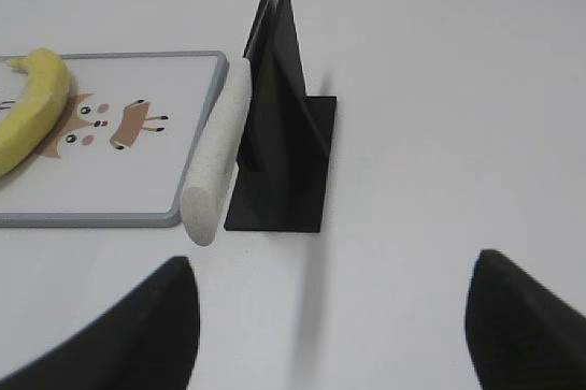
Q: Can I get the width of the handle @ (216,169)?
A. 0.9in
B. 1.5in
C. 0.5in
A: A. 0.9in
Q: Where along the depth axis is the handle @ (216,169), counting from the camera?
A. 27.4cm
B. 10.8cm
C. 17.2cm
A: A. 27.4cm
